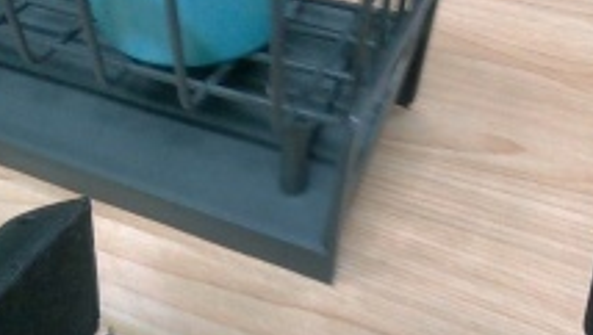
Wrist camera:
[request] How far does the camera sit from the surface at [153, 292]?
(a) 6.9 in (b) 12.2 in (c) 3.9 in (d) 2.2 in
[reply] a
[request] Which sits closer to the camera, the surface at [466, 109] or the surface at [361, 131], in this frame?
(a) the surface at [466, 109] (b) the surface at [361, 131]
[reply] b
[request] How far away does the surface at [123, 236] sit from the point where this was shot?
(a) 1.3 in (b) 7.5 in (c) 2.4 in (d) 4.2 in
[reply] b
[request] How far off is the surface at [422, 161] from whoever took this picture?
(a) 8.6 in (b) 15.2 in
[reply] a
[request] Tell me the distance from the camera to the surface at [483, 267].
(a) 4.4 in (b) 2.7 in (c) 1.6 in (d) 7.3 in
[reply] d
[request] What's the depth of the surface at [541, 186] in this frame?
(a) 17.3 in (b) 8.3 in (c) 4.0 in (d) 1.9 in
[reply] b
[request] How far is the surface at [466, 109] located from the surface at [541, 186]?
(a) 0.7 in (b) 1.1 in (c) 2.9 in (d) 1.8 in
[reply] d
